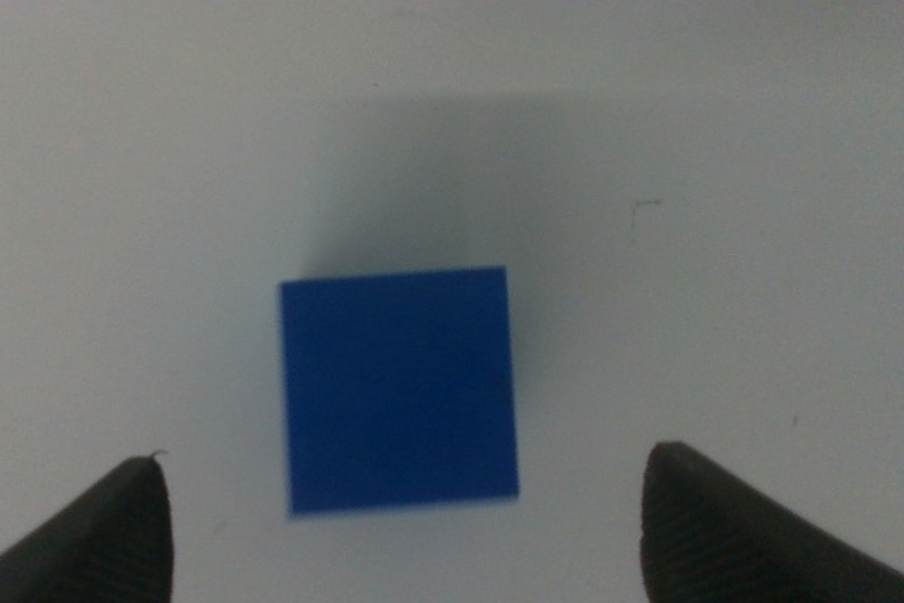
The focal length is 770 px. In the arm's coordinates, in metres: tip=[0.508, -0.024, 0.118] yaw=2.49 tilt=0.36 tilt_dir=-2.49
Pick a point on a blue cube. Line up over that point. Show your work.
Blue cube: at (398, 393)
Going straight down, the gripper lands at: (378, 448)
Error right in the image ≈ 0.004 m
Error up in the image ≈ 0.011 m
Image right, in the arm's axes = (cos(yaw), sin(yaw)) = (cos(2.49), sin(2.49)) = (-0.795, 0.606)
Image up, in the arm's axes = (-sin(yaw), cos(yaw)) = (-0.606, -0.795)
Move = error right × image right + error up × image up = 0.004 × (-0.795, 0.606) + 0.011 × (-0.606, -0.795) = (-0.010, -0.006) m
Target = tip + move = (0.508, -0.024) + (-0.010, -0.006) = (0.498, -0.030) m
Length of the move = √((-0.010)² + (-0.006)²) = 0.012 m
Lined up before the move (within 0.02 m)? 0.012 < 0.02, so yes
